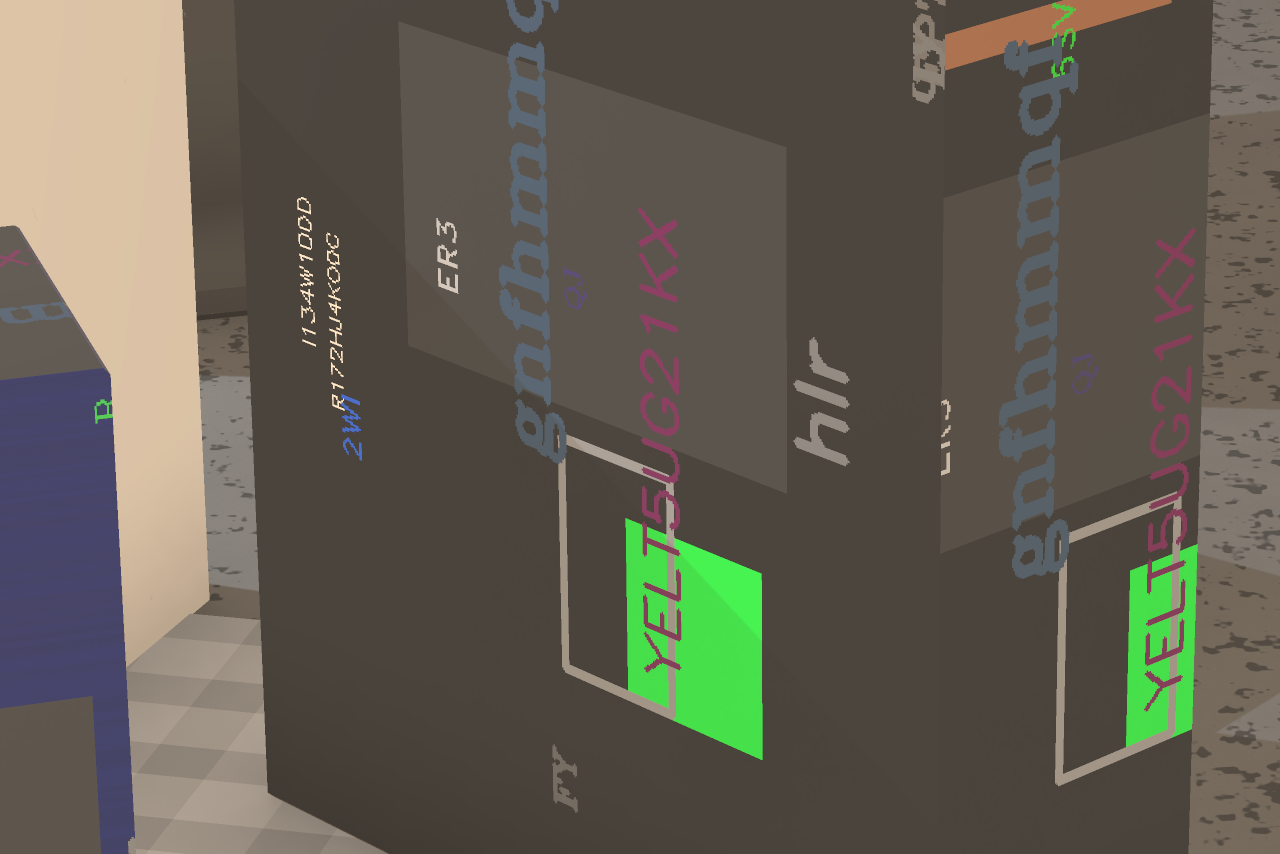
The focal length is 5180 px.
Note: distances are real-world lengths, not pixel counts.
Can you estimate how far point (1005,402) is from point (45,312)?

0.165 m

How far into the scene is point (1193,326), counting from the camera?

0.839 m

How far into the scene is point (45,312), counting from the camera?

0.727 m

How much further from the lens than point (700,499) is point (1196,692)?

0.158 m

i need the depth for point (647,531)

0.865 m

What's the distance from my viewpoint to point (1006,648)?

0.828 m

